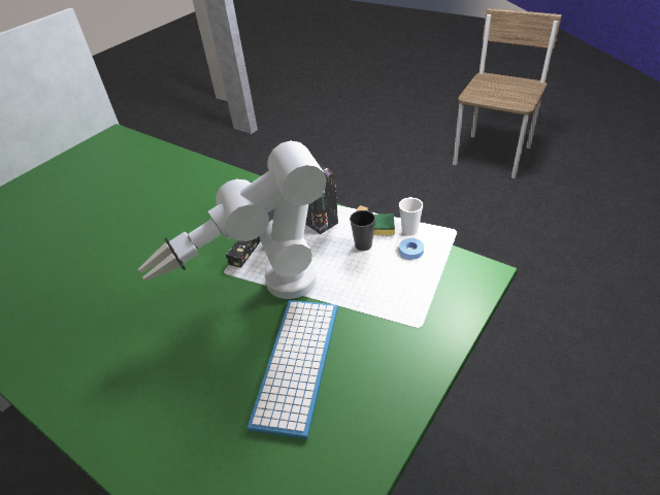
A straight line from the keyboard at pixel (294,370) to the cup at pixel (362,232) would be 0.44 meters long.
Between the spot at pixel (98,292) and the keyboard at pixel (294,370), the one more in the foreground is the keyboard at pixel (294,370).
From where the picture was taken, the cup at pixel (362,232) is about 1.38 meters away.
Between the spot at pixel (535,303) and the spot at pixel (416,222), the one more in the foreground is the spot at pixel (416,222).
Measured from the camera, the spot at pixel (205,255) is 1.47 meters away.
